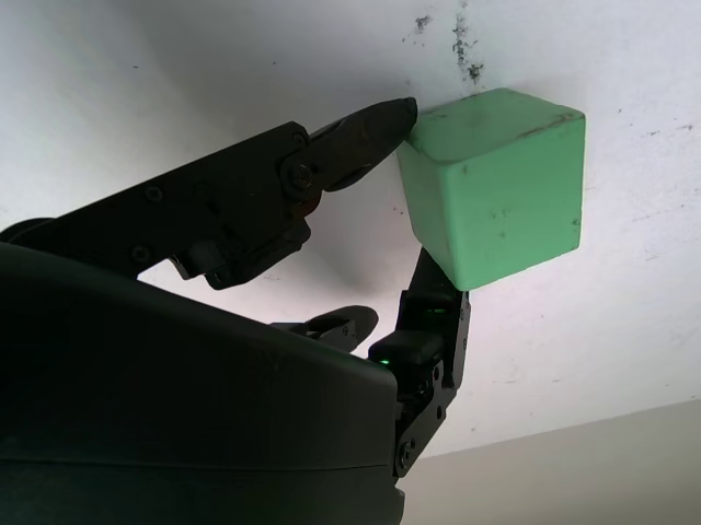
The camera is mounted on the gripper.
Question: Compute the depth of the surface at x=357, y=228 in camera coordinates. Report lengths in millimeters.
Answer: 220 mm.

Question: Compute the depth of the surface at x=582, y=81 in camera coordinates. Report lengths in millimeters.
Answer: 170 mm.

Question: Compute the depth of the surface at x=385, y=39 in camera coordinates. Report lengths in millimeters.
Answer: 147 mm.

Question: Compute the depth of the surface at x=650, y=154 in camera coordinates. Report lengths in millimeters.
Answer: 208 mm.

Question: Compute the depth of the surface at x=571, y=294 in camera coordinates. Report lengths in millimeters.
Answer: 308 mm.

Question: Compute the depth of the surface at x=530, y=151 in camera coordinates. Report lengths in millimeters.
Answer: 126 mm.

